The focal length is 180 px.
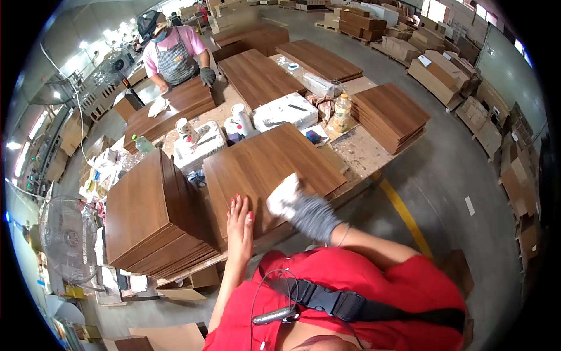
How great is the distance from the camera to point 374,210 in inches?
60.06

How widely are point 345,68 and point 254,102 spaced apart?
0.80 metres

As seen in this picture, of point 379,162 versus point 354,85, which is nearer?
point 379,162

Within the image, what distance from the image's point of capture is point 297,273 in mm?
270

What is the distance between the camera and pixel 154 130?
3.046ft

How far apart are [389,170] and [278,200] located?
1686 mm

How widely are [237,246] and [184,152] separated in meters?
0.61

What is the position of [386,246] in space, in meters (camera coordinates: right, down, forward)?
(0.242, 0.157, 0.338)

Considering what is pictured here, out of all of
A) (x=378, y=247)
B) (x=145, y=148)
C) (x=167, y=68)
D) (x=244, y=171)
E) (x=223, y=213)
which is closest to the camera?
(x=378, y=247)

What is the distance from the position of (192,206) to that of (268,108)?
58.7 centimetres

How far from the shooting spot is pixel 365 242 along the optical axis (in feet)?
1.17

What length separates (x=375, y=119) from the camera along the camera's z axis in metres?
0.72

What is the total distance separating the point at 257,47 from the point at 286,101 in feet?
5.27

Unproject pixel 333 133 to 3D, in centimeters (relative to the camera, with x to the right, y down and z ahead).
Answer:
(26.6, -21.9, 85.1)

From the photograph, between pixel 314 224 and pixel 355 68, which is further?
pixel 355 68

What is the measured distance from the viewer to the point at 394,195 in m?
1.64

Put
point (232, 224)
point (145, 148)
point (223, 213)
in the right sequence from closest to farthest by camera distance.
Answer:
1. point (232, 224)
2. point (223, 213)
3. point (145, 148)

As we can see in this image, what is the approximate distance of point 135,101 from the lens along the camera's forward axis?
62.27 inches

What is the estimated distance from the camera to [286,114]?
0.81 metres

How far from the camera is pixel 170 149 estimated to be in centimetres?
96.8

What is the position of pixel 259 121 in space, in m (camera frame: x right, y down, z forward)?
(-0.100, -0.267, 0.823)

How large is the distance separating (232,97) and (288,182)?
858mm

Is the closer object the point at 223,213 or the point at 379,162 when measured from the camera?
the point at 223,213
